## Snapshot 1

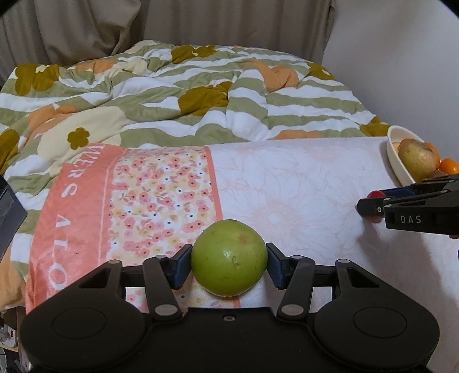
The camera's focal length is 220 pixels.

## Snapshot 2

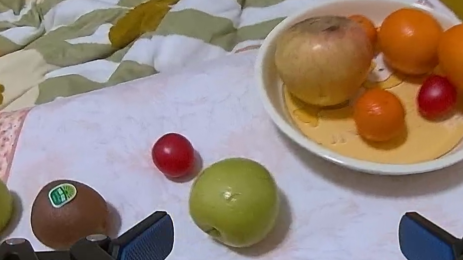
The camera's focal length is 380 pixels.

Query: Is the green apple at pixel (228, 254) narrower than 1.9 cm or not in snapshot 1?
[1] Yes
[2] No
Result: 2
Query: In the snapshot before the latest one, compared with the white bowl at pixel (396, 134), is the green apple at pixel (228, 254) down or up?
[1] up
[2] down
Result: 2
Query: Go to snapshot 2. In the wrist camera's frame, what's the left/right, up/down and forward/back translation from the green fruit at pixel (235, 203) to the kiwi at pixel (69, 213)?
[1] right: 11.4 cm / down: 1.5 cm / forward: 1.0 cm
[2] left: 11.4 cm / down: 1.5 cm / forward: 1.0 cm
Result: 2
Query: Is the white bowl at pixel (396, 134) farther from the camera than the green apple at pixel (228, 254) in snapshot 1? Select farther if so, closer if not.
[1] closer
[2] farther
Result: 2
